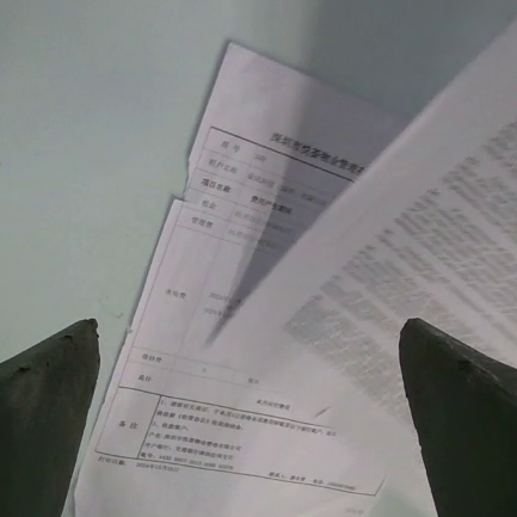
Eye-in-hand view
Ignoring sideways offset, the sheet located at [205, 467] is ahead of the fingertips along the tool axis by 3 cm.
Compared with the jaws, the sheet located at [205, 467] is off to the left.
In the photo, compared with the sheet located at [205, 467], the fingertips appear higher.
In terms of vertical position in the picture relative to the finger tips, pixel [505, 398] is further down.
